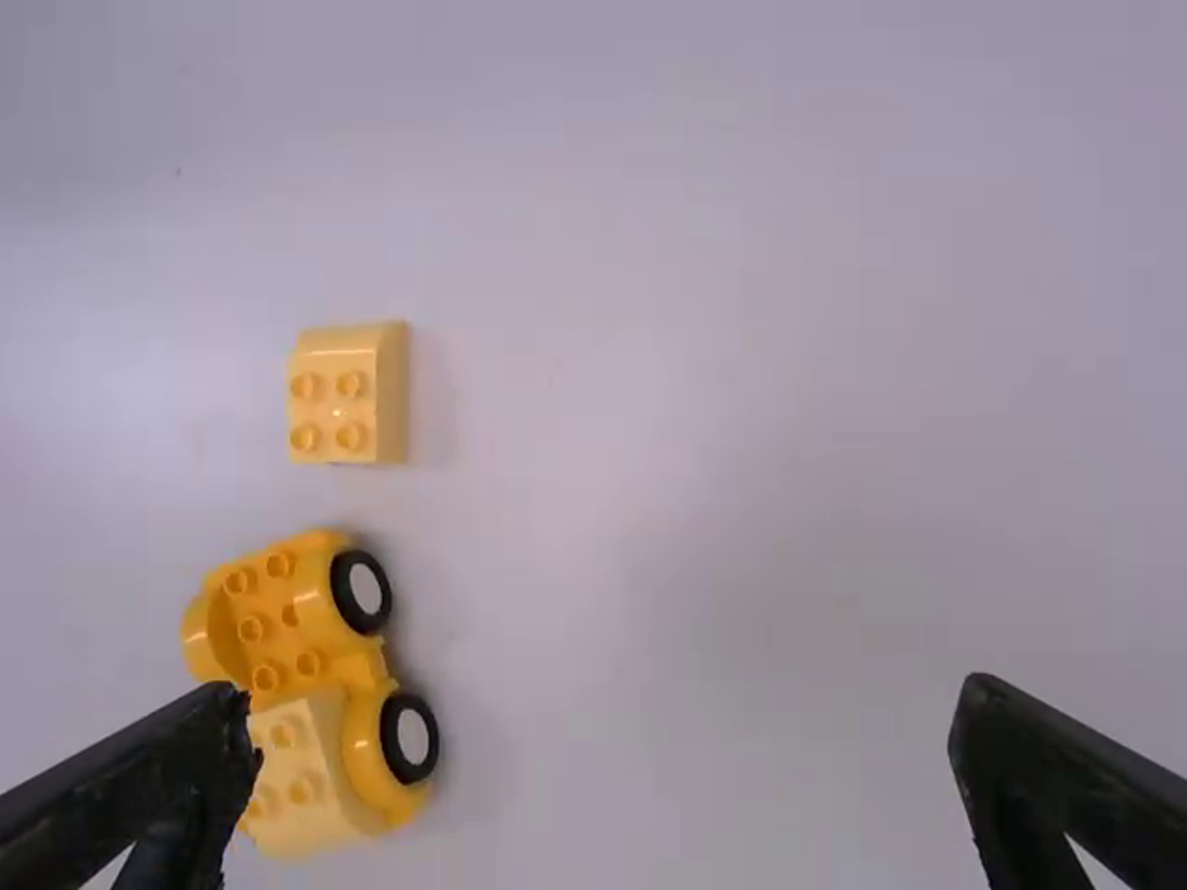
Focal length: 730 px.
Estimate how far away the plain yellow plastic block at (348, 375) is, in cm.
24.3
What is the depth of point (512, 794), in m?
0.231
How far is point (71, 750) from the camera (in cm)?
27.2
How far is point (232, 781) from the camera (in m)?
0.092
